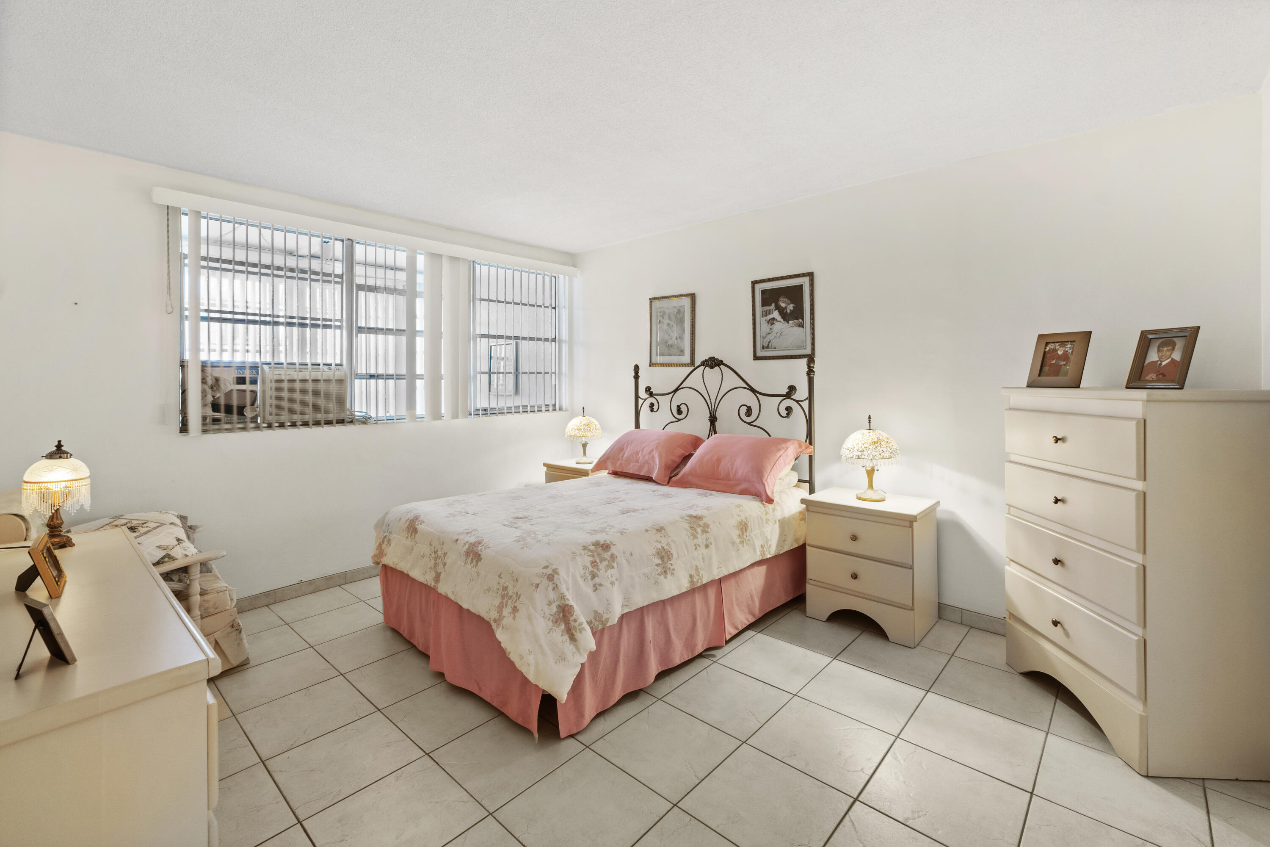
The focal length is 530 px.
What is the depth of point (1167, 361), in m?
1.917
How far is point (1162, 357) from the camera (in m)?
1.917
